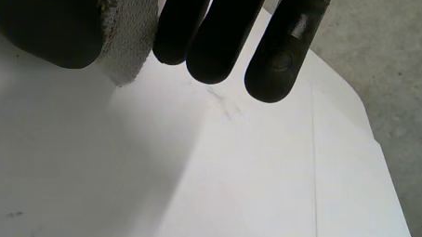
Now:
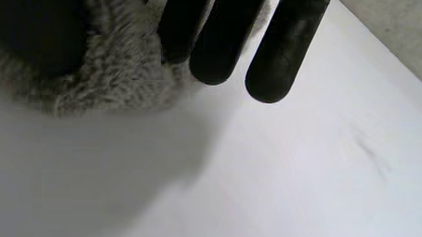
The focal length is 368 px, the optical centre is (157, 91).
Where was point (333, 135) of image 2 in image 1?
[178, 84]
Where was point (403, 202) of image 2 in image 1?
[246, 135]
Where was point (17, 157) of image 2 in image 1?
out of view
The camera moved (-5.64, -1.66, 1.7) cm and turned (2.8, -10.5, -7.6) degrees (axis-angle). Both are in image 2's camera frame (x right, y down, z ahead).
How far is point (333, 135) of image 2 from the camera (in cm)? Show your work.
In image 1: (178, 84)
Lens distortion: small
Corrected for the turn = (178, 84) rotated by (-2.8, 10.5, 7.6) degrees = (247, 110)
Disparity in x = 247 - 333 = -86 px
Pixels from centre = 247 - 157 = 90 px
Depth = (focal length * move right - pixels from centre * move ahead) / disparity = (368 * (-5.64) - 90 * 1.7) / (-86) = (-2075.52 - 153) / (-86) = -2228.52 / (-86) = 25.9 cm
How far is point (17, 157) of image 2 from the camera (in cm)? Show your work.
In image 1: out of view, so can't triangulate
Depth: about 11.6 cm
